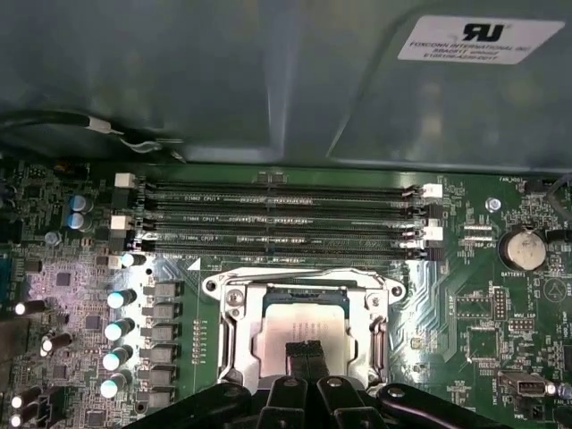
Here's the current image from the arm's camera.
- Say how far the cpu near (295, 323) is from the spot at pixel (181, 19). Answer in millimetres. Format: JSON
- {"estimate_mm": 136}
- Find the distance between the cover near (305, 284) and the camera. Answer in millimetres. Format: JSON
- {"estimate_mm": 178}
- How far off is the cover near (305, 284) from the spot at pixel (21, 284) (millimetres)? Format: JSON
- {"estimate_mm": 142}
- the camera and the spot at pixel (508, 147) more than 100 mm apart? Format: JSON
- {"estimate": true}
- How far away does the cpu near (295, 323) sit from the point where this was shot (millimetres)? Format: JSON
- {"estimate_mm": 170}
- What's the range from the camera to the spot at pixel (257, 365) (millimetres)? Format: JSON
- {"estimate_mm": 169}
